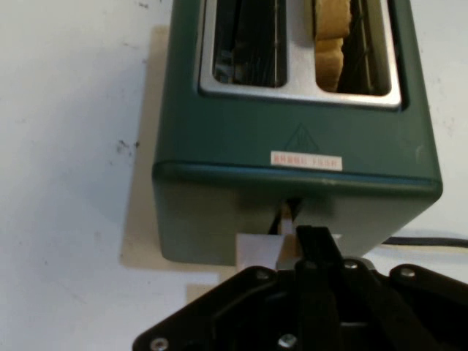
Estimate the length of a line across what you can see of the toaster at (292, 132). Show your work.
Physical span ≈ 12.3 cm
Opposite edges: (159, 132), (432, 132)
Span in pixels = 432 - 159 = 273 px
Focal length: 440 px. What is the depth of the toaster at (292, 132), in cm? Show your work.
Depth = focal length · physical span / span in pixels = 440 · 12.3 / 273 = 19.8 cm
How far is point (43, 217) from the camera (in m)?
0.328
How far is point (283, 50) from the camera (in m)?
0.217
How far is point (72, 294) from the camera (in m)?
0.307
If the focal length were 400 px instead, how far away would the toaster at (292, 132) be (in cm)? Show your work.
Depth = focal length · physical span / span in pixels = 400 · 12.3 / 273 = 18.0 cm
